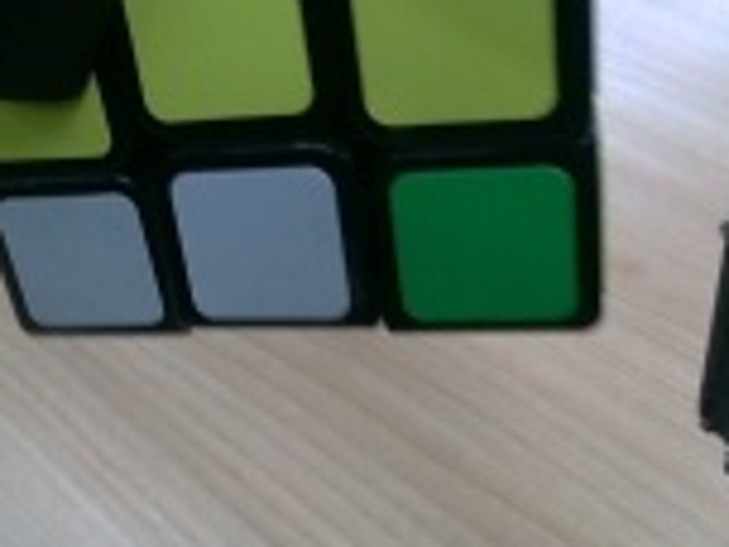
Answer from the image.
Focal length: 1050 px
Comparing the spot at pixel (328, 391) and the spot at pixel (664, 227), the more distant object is the spot at pixel (664, 227).
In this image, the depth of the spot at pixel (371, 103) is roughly 0.068 m.
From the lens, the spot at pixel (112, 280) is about 0.078 m away.
